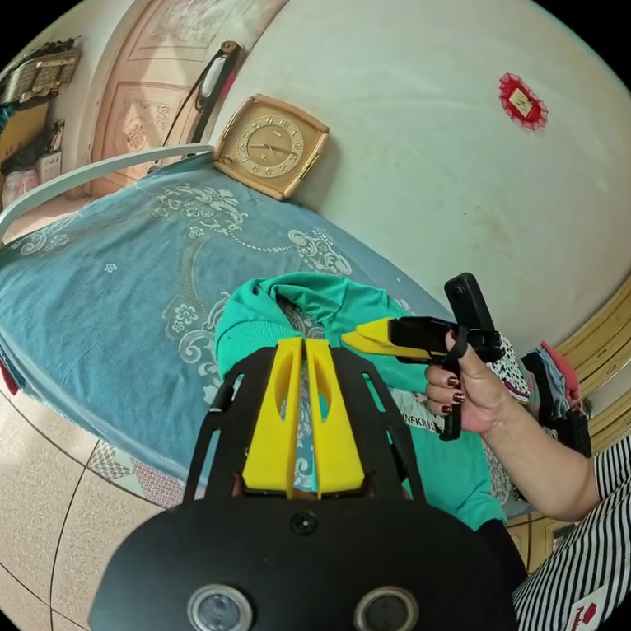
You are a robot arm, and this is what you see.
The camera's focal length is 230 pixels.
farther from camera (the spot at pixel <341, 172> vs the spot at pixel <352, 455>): spot at pixel <341, 172>
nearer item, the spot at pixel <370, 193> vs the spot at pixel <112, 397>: spot at pixel <112, 397>
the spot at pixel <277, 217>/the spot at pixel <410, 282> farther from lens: spot at pixel <410, 282>
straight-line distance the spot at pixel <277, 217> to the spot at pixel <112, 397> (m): 1.07
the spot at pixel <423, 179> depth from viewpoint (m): 1.26
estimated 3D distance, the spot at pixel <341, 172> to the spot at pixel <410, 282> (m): 0.87
